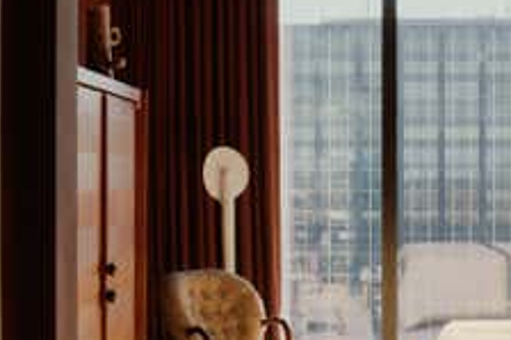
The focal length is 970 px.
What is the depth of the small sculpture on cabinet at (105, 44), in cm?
442.6
